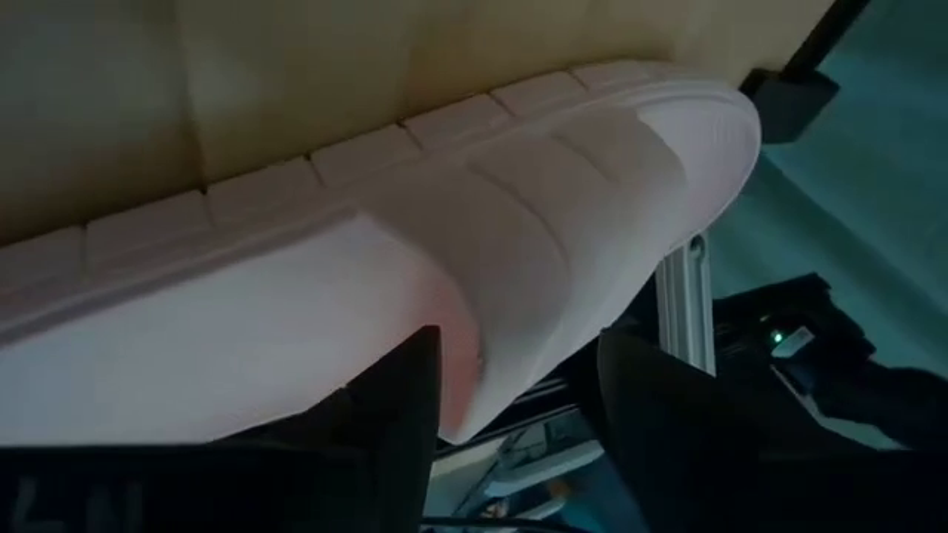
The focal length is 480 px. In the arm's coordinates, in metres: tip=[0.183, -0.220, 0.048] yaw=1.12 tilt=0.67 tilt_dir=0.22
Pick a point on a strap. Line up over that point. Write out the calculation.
Strap: at (489, 296)
Going straight down, the gripper lands at: (425, 205)
Gap right in the picture ≈ -0.005 m (measured parallel to the ground, though from here the point appears right of the landing spot)
Gap up in the picture ≈ 0.015 m (measured parallel to the ground, though from here the point appears below the landing spot)
Picture right, in the arm's axes = (cos(yaw), sin(yaw)) = (cos(1.12), sin(1.12)) = (0.436, 0.900)
Picture up, in the arm's axes = (-sin(yaw), cos(yaw)) = (-0.900, 0.436)
Move = gap right * picture right + gap up * picture up = -0.005 * (0.436, 0.900) + 0.015 * (-0.900, 0.436) = (-0.016, 0.002) m
New position = tip + move = (0.183, -0.220) + (-0.016, 0.002) = (0.167, -0.218) m
Length of the move = sqrt((-0.016)^2 + 0.002^2) = 0.016 m
Lined up before the move (within 0.02 m)? 0.016 < 0.02, so yes
